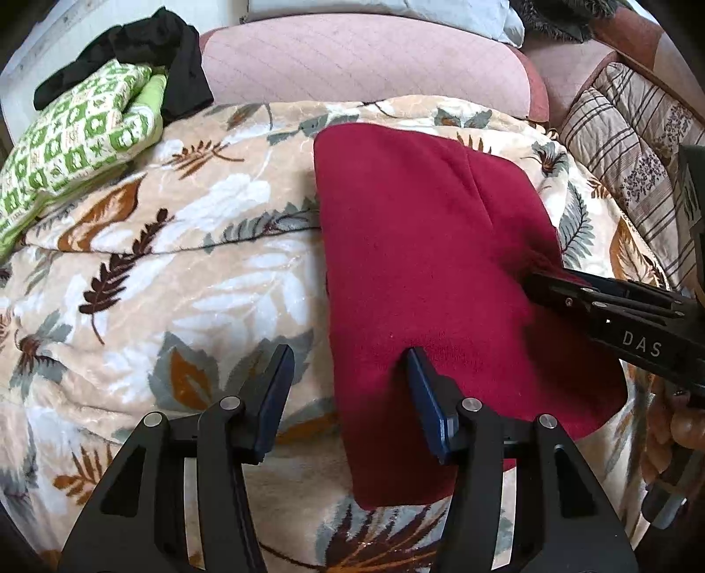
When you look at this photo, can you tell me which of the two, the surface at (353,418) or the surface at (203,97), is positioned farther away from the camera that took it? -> the surface at (203,97)
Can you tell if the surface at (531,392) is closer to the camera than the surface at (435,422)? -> no
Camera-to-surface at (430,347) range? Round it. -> about 5 inches
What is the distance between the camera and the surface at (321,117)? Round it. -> about 14 inches
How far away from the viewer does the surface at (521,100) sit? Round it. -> about 14 inches
